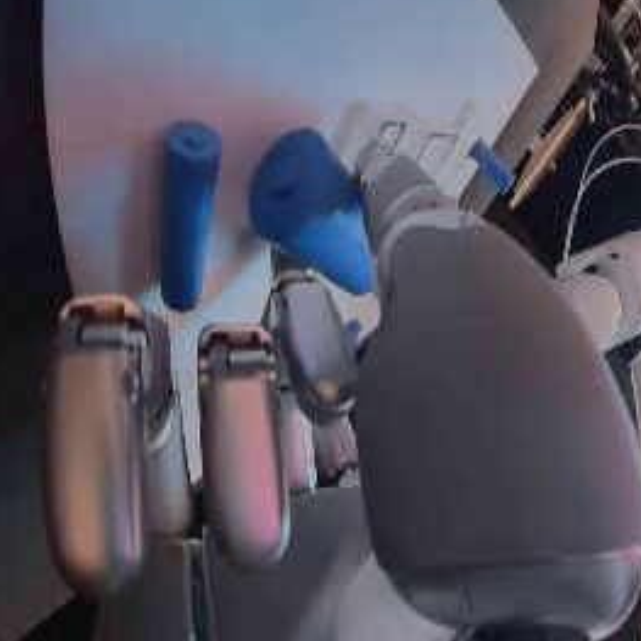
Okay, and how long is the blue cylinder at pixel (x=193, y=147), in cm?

Somewhere around 4.7 cm.

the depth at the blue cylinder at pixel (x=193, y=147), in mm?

Its depth is about 70 mm.

